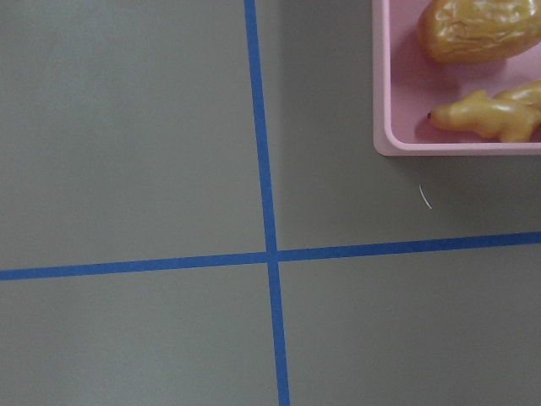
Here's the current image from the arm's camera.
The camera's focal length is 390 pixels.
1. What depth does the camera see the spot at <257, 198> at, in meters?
0.354 m from the camera.
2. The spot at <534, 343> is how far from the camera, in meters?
It's about 0.334 m away.
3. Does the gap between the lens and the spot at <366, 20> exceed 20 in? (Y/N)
N
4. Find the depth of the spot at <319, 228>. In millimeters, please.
It's about 349 mm away.
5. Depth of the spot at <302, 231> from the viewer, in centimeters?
The camera is 35.1 cm from the spot at <302, 231>.
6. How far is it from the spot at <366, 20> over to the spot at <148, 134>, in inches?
Estimated: 8.7 in.
